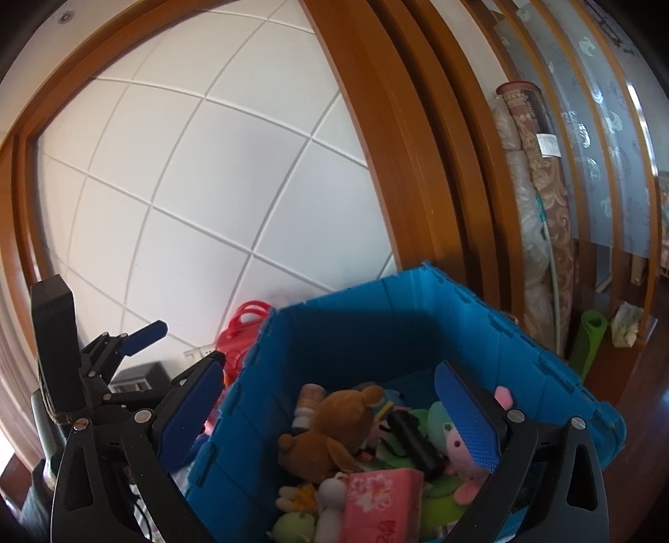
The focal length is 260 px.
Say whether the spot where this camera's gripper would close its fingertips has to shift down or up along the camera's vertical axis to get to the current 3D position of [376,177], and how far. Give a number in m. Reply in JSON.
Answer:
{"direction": "up", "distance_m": 0.340}

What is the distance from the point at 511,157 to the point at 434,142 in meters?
0.374

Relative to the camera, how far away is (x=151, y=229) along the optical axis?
2.409 ft

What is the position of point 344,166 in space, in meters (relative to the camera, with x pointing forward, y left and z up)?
(0.761, -0.047, 0.380)

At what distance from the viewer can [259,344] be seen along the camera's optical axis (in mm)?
460

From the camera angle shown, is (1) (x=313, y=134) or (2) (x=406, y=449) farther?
(1) (x=313, y=134)

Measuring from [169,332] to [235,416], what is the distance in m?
0.729

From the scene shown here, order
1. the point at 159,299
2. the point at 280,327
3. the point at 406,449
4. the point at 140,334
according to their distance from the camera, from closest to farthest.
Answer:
the point at 140,334
the point at 406,449
the point at 280,327
the point at 159,299

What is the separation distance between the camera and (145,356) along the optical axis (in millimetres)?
850

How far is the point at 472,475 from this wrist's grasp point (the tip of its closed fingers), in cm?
26.8

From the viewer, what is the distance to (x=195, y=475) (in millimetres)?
183

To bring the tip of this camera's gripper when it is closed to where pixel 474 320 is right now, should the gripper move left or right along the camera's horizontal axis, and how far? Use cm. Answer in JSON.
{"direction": "right", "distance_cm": 22.3}

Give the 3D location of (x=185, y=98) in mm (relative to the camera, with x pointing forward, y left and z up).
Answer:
(620, 506, 656)

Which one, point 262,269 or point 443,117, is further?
point 262,269

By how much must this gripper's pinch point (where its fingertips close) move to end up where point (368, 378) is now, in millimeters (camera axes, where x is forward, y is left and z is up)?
(528, -104, -213)

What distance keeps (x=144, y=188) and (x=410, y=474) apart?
1039 millimetres

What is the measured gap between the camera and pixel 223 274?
810mm

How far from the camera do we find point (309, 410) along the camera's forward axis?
17.05 inches

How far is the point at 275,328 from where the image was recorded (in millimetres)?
557

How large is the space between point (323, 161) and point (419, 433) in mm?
764

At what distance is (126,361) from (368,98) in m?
1.364

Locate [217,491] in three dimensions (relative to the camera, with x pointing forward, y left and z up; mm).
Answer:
(191, 121, -221)

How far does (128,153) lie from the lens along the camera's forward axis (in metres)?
0.639

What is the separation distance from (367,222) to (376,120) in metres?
0.332

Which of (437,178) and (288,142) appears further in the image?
(288,142)

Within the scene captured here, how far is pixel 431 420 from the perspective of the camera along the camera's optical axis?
0.321 metres

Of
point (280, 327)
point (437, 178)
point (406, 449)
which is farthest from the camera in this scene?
point (437, 178)
